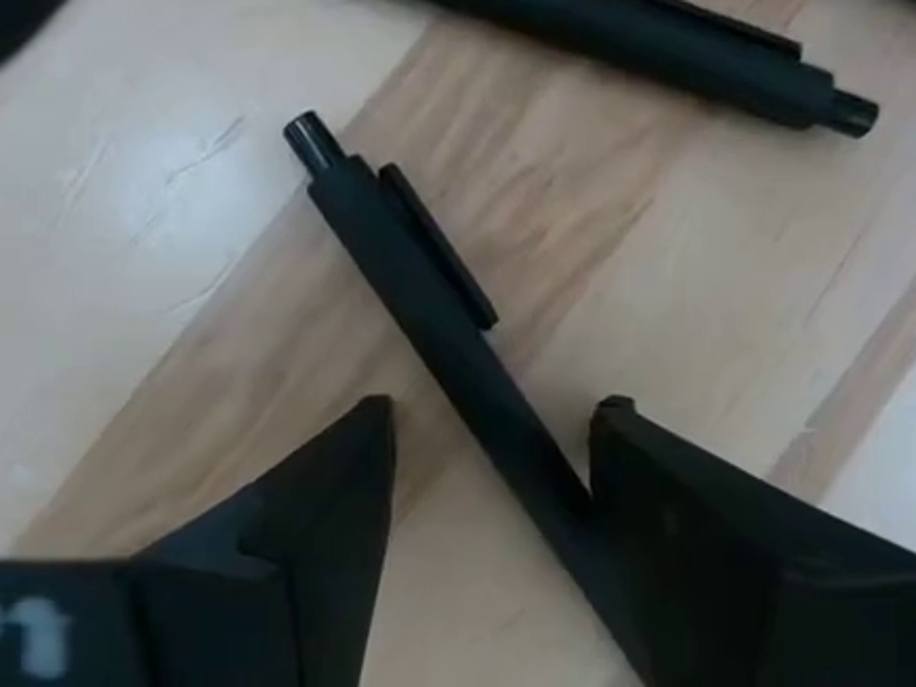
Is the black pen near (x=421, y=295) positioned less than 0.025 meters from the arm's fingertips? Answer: no
